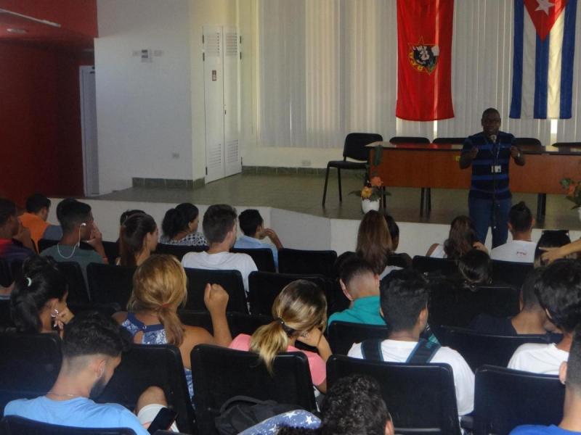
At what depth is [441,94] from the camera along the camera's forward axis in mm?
11195

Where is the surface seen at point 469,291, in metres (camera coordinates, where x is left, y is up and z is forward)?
(-0.98, -0.40, 4.26)

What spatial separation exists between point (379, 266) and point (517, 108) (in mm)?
6859

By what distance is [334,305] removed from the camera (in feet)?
15.7

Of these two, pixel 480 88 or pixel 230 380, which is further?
pixel 480 88

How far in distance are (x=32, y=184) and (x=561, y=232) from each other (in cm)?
854

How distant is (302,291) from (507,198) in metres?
4.20

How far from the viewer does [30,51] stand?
1127 centimetres

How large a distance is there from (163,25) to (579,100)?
584 centimetres

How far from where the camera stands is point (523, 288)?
3.42 meters

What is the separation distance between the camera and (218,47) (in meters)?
11.2

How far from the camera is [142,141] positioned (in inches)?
431

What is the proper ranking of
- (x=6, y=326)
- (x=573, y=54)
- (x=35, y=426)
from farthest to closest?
(x=573, y=54) → (x=6, y=326) → (x=35, y=426)

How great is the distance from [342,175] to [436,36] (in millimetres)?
2454

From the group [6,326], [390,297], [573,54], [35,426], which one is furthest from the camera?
[573,54]

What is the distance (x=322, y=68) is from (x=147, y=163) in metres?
3.04

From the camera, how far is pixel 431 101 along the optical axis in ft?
36.8

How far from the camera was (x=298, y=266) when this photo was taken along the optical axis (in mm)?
5562

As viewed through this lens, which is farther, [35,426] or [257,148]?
[257,148]

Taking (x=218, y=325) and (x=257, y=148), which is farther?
(x=257, y=148)

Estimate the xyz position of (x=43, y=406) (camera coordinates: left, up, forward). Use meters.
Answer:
(0.76, -0.59, 2.41)

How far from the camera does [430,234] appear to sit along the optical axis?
7.73 metres

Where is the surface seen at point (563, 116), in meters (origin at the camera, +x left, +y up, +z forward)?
(-3.77, 1.40, 10.73)
